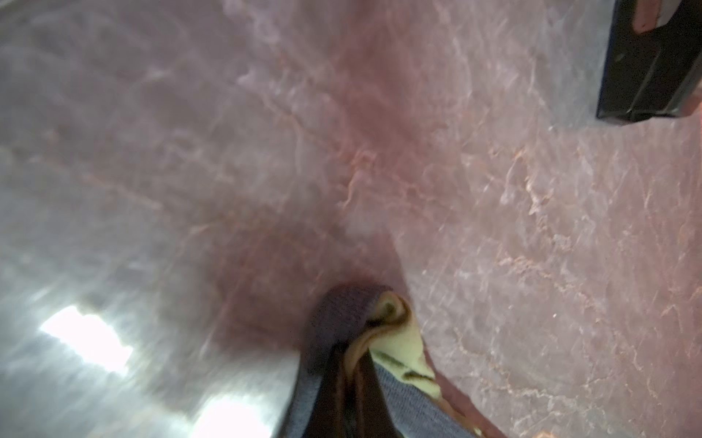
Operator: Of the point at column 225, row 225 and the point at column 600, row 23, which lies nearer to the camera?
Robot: That would be the point at column 225, row 225.
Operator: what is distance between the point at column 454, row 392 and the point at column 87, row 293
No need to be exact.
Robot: About 161 mm, straight-line.
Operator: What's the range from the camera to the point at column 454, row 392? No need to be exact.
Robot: Looks like 134 mm.
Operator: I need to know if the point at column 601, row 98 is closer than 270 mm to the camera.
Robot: yes
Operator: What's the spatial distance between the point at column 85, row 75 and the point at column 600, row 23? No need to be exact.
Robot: About 228 mm apart.
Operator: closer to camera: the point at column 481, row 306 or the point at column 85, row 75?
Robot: The point at column 85, row 75, it seems.
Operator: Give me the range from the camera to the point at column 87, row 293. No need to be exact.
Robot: It's 67 mm away.
